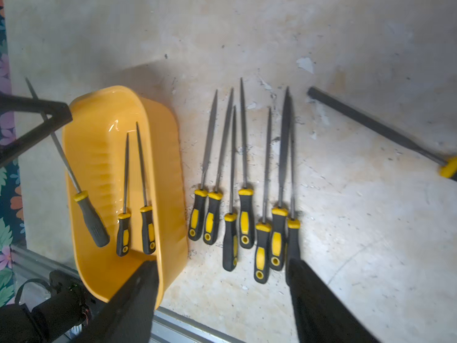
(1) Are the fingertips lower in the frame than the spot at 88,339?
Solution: nope
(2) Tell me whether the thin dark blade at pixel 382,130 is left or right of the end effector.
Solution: right
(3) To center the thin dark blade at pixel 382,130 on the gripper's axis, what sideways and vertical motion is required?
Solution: right 13.7 centimeters and up 2.8 centimeters
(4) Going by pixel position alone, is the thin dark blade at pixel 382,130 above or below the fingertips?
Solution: above
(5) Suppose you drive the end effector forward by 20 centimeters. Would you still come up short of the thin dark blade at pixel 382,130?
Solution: nope
